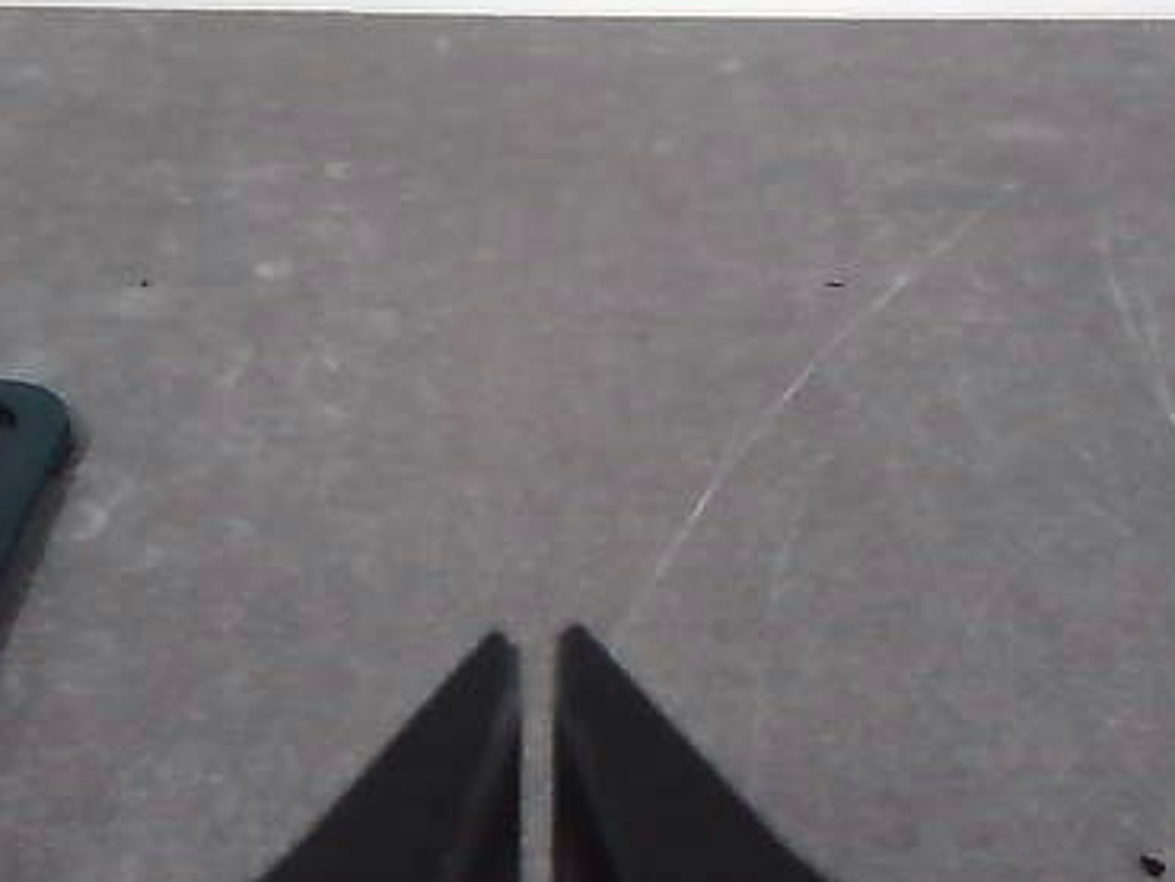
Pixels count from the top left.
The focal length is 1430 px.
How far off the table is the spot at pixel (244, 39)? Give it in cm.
Around 0.0 centimeters
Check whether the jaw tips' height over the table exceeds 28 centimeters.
No
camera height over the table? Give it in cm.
Around 21.7 centimeters
